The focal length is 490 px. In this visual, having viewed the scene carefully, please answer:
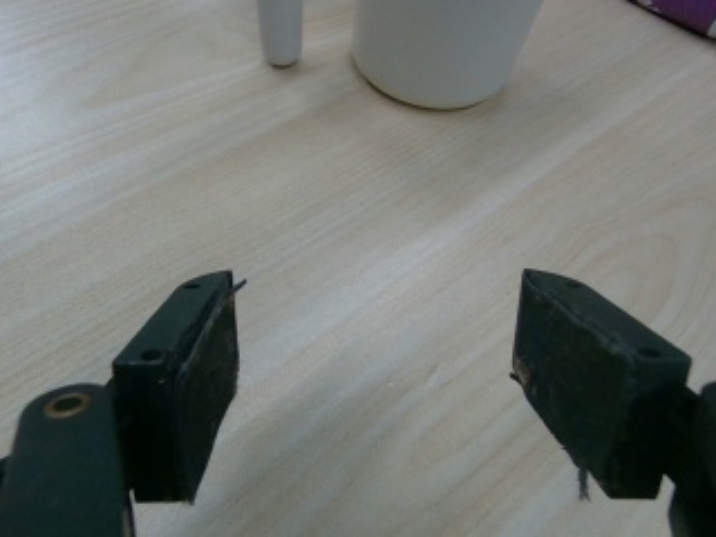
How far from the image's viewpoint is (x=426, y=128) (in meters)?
0.199

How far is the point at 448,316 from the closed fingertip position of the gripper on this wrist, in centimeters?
4.6

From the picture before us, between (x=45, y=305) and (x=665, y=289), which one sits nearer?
(x=45, y=305)

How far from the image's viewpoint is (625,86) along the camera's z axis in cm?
23.1

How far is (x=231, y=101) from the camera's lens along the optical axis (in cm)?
19.5

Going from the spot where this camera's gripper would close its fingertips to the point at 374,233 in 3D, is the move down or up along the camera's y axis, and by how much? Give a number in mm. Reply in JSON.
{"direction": "up", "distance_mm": 19}

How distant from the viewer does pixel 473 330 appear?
152 millimetres

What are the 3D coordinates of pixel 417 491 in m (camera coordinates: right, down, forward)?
(0.015, 0.057, 0.125)

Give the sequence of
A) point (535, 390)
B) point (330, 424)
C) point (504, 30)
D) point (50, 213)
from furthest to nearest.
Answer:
point (504, 30)
point (50, 213)
point (330, 424)
point (535, 390)

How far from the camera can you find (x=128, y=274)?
0.148m

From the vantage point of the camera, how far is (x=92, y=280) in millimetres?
146

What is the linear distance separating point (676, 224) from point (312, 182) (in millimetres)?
138

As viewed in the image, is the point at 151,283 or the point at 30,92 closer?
the point at 151,283

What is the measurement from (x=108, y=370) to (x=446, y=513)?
0.321ft

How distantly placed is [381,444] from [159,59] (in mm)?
181

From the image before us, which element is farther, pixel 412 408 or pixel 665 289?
pixel 665 289

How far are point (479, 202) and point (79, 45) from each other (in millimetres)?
182

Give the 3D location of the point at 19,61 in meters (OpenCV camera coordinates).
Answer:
(-0.141, -0.086, 0.195)

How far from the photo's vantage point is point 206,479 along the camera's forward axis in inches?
4.73

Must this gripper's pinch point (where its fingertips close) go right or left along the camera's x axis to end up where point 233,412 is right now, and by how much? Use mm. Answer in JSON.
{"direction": "left", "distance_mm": 39}

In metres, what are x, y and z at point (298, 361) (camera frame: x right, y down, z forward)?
(-0.017, 0.027, 0.140)

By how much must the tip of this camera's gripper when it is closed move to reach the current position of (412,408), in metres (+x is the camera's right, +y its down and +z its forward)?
(0.010, 0.032, 0.023)

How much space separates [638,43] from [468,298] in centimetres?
19.0

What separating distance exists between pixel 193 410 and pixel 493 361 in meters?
0.100

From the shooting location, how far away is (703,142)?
214mm

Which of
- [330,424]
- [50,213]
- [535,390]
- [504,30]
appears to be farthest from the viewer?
[504,30]

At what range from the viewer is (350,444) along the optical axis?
0.423ft
